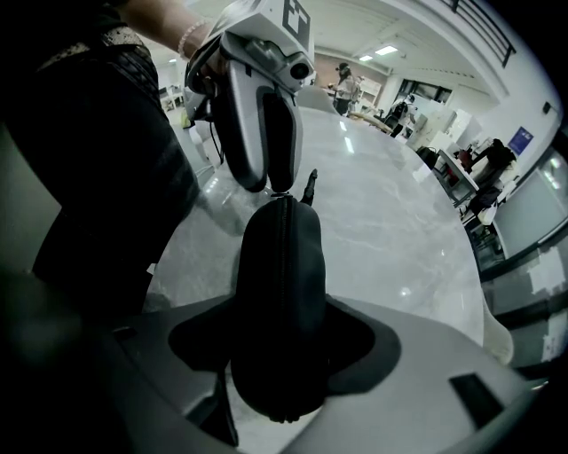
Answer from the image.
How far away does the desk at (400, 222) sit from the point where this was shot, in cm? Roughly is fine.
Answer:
18
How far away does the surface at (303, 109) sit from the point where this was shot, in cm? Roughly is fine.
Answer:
43
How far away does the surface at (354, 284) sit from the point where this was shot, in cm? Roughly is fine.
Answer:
13
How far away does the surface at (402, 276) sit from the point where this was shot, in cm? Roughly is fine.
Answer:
14
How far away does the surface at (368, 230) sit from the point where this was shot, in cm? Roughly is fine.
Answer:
16
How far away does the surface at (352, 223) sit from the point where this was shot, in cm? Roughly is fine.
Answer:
17
